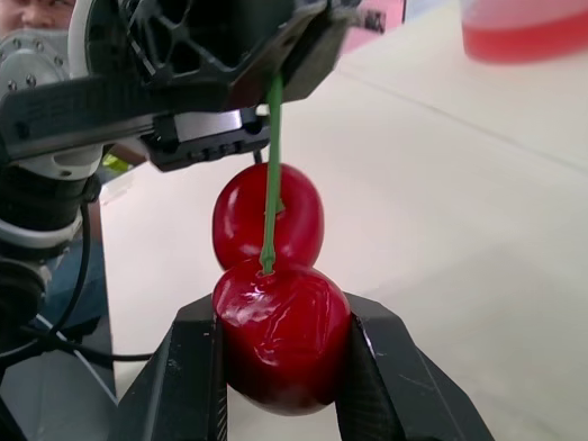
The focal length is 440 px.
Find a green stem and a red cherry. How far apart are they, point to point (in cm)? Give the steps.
Green stem: at (276, 90), depth ≈ 7.8 cm
Red cherry: at (286, 317), depth ≈ 7.5 cm
Offset in the image plane ≈ 4.0 cm
Depth offset = 7.8 - 7.5 = 0.3 cm
Distance = √(offset in the image plane² + depth offset²) = √(4.0² + 0.3²) = 4.0 cm
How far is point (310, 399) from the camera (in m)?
0.075
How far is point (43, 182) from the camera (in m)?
0.239
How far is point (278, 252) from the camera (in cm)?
9.7
